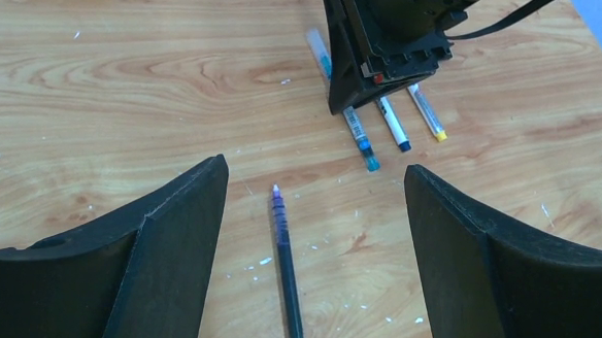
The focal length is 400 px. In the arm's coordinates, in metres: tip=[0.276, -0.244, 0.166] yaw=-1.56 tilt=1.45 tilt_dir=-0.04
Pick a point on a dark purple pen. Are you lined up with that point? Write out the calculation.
Dark purple pen: pixel (288, 281)
Going straight down, the gripper lands at: (231, 260)
Gap right in the picture ≈ 0.039 m
Gap up in the picture ≈ -0.011 m
Picture right, in the arm's axes = (cos(yaw), sin(yaw)) = (cos(-1.56), sin(-1.56)) = (0.011, -1.000)
Picture up, in the arm's axes = (-sin(yaw), cos(yaw)) = (1.000, 0.011)
Move = gap right * picture right + gap up * picture up = 0.039 * (0.011, -1.000) + (-0.011) * (1.000, 0.011) = (-0.011, -0.039) m
New position = tip + move = (0.276, -0.244) + (-0.011, -0.039) = (0.265, -0.283) m
Distance to move = sqrt((-0.011)^2 + (-0.039)^2) = 0.041 m
Lined up (within 0.02 m)? 0.041 >= 0.02, so no
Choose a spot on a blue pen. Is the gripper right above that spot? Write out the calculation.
Blue pen: pixel (313, 37)
Going straight down, the gripper lands at: (231, 260)
Gap right in the picture ≈ 0.048 m
Gap up in the picture ≈ 0.209 m
Picture right, in the arm's axes = (cos(yaw), sin(yaw)) = (cos(-1.56), sin(-1.56)) = (0.011, -1.000)
Picture up, in the arm's axes = (-sin(yaw), cos(yaw)) = (1.000, 0.011)
Move = gap right * picture right + gap up * picture up = 0.048 * (0.011, -1.000) + 0.209 * (1.000, 0.011) = (0.210, -0.046) m
New position = tip + move = (0.276, -0.244) + (0.210, -0.046) = (0.486, -0.290) m
Distance to move = sqrt(0.210^2 + (-0.046)^2) = 0.215 m
Lined up (within 0.02 m)? 0.215 >= 0.02, so no
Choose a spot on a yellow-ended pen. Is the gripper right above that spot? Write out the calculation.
Yellow-ended pen: pixel (419, 97)
Going straight down, the gripper lands at: (231, 260)
Gap right in the picture ≈ 0.159 m
Gap up in the picture ≈ 0.168 m
Picture right, in the arm's axes = (cos(yaw), sin(yaw)) = (cos(-1.56), sin(-1.56)) = (0.011, -1.000)
Picture up, in the arm's axes = (-sin(yaw), cos(yaw)) = (1.000, 0.011)
Move = gap right * picture right + gap up * picture up = 0.159 * (0.011, -1.000) + 0.168 * (1.000, 0.011) = (0.170, -0.157) m
New position = tip + move = (0.276, -0.244) + (0.170, -0.157) = (0.446, -0.401) m
Distance to move = sqrt(0.170^2 + (-0.157)^2) = 0.231 m
Lined up (within 0.02 m)? 0.231 >= 0.02, so no
